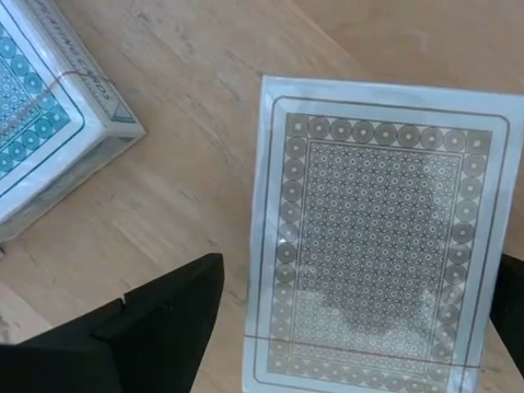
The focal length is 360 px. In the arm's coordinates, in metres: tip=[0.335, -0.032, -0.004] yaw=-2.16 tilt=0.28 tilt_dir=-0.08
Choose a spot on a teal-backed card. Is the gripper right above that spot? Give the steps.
Teal-backed card: pixel (16, 120)
Where the gripper would land: (347, 262)
Offset right in the picture ≈ -0.091 m
Offset up in the picture ≈ 0.043 m
Picture right, in the arm's axes = (cos(yaw), sin(yaw)) = (cos(-2.16), sin(-2.16)) = (-0.556, -0.831)
Picture up, in the arm's axes = (-sin(yaw), cos(yaw)) = (0.831, -0.556)
Move = offset right × picture right + offset up × picture up = -0.091 × (-0.556, -0.831) + 0.043 × (0.831, -0.556) = (0.086, 0.052) m
New position = tip + move = (0.335, -0.032) + (0.086, 0.052) = (0.421, 0.020) m
Length of the move = √(0.086² + 0.052²) = 0.100 m
Lined up (within 0.02 m)? 0.100 ≥ 0.02, so no
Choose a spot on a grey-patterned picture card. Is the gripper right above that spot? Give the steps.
Grey-patterned picture card: pixel (377, 229)
Where the gripper would land: (347, 262)
Offset right in the picture ≈ 0.008 m
Offset up in the picture ≈ 0.014 m
Picture right, in the arm's axes = (cos(yaw), sin(yaw)) = (cos(-2.16), sin(-2.16)) = (-0.556, -0.831)
Picture up, in the arm's axes = (-sin(yaw), cos(yaw)) = (0.831, -0.556)
Move = offset right × picture right + offset up × picture up = 0.008 × (-0.556, -0.831) + 0.014 × (0.831, -0.556) = (0.007, -0.014) m
New position = tip + move = (0.335, -0.032) + (0.007, -0.014) = (0.342, -0.046) m
Length of the move = √(0.007² + (-0.014)²) = 0.016 m
Lined up (within 0.02 m)? 0.016 < 0.02, so yes
